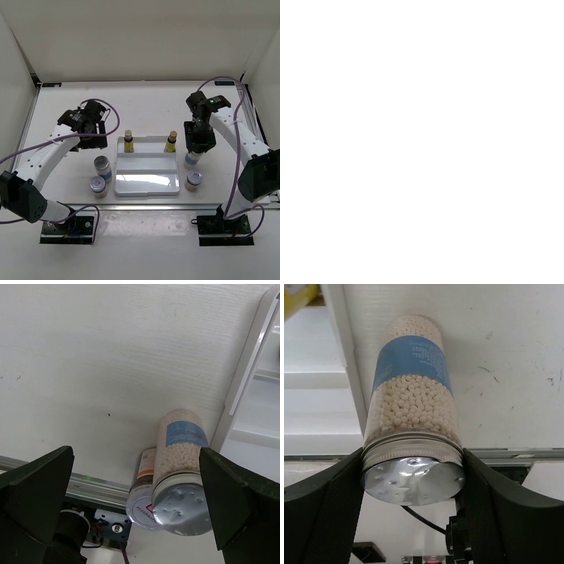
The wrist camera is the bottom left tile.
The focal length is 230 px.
[request] Is my end effector aligned on the short red-label bottle near (x=142, y=494) inside 5 centimetres?
[reply] No.
[request] Robot, is the metal rail near (x=94, y=488) under 16 centimetres from your finger tips?
[reply] No.
